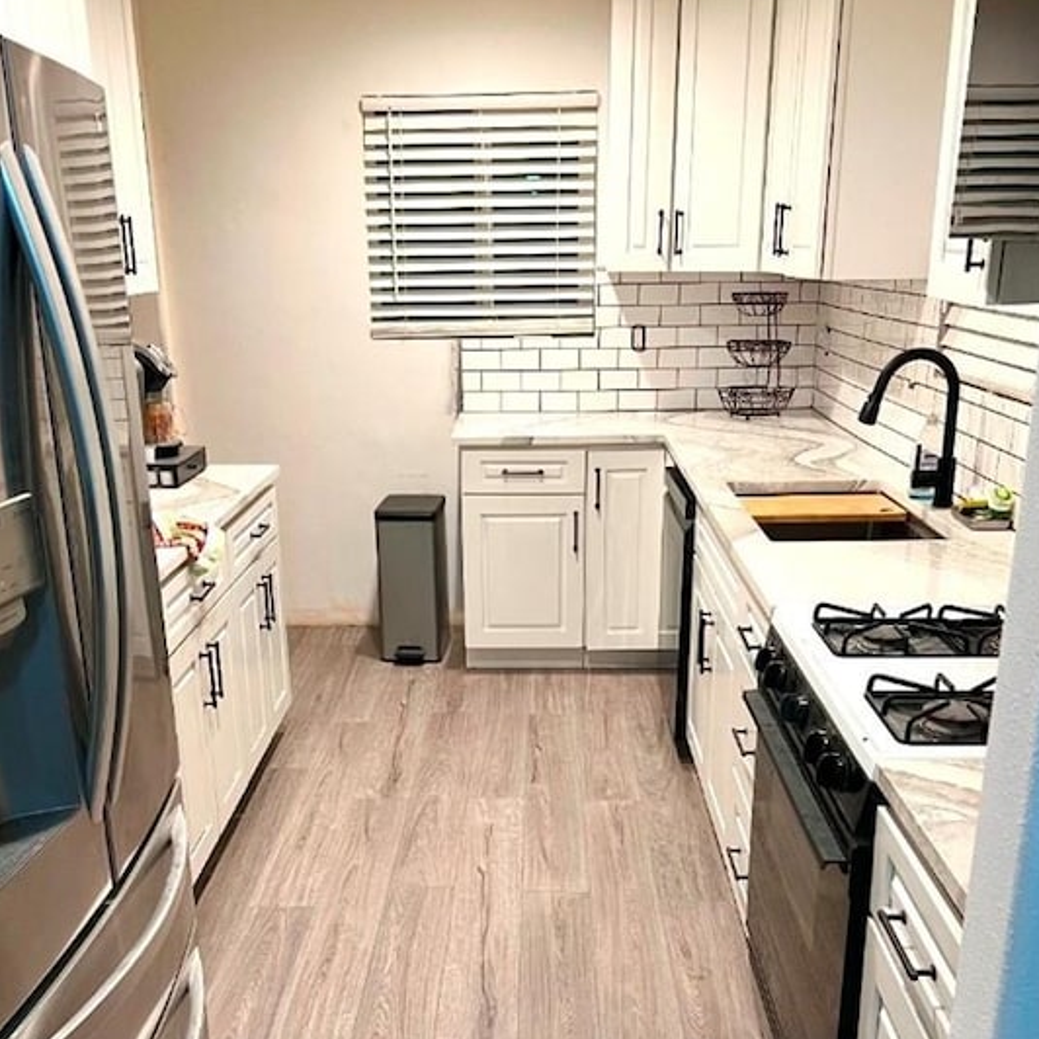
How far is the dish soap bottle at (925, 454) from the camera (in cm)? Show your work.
Edges: (934, 414), (919, 502)
Physical size ≈ 21.9 cm
Apparent size = √((934 − 919)² + (502 − 414)²) = 89 px
Focal length ≈ 1210 px
Depth = focal length × physical size / apparent size = 1210 × 21.9 / 89 = 297.7 cm
